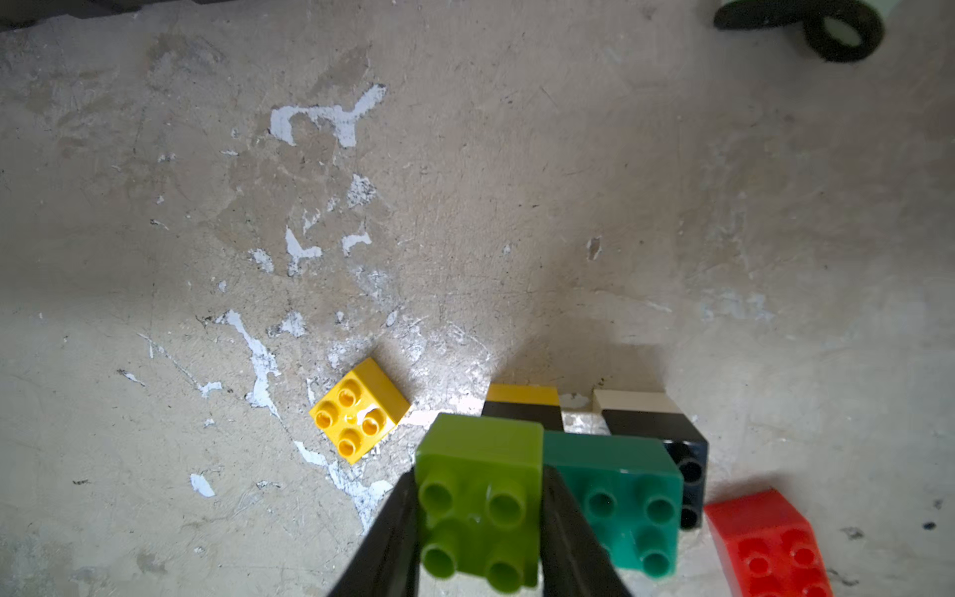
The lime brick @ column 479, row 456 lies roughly 0.8 inches from the fingertips.
